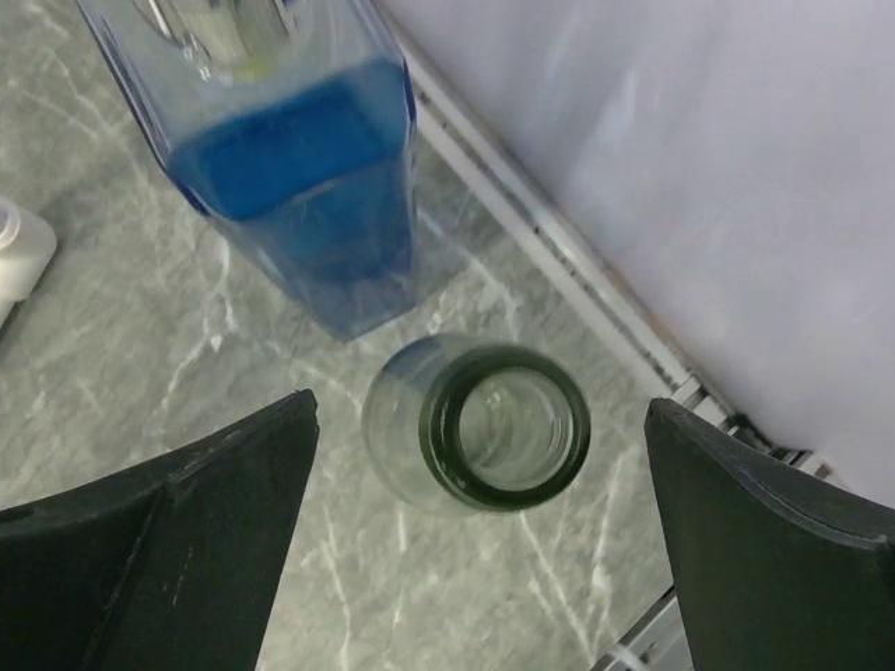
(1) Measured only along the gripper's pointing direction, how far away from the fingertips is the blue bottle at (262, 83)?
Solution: approximately 4.1 centimeters
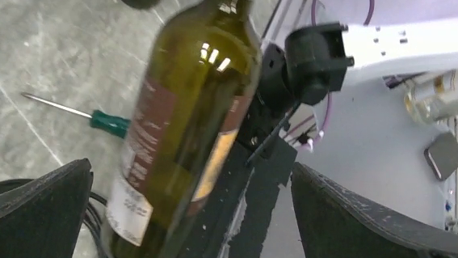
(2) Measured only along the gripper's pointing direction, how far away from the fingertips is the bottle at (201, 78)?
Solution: approximately 7.0 centimeters
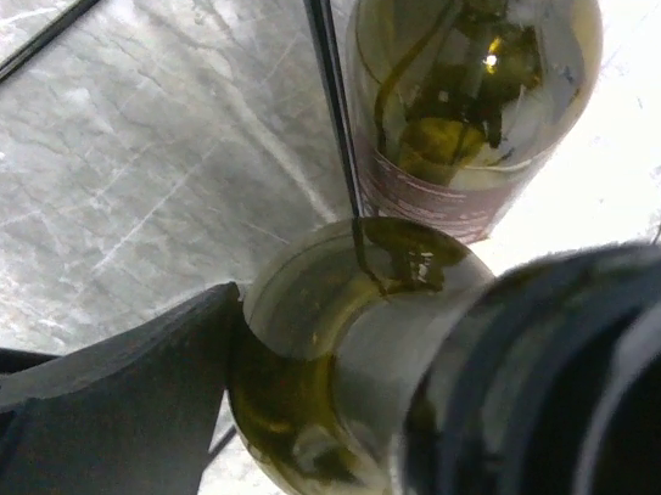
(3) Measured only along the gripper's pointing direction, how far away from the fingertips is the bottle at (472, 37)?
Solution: approximately 3.9 centimeters
